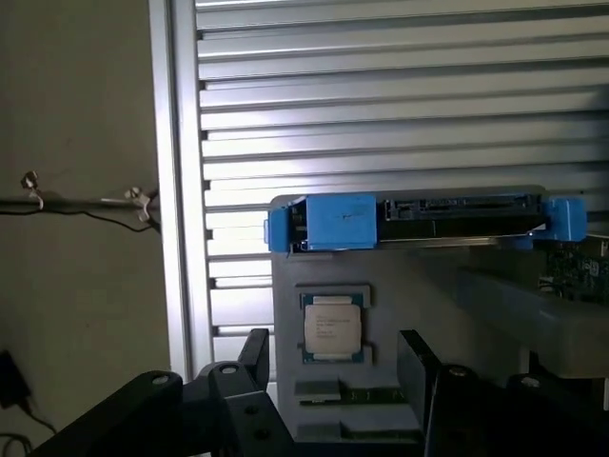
The z-distance from the camera to point (203, 291) is 305 mm.
The distance of the hard drive @ (419, 221) from point (95, 349) is about 1308 mm.
By my estimate, the cpu @ (332, 327) is 281 mm from the camera.
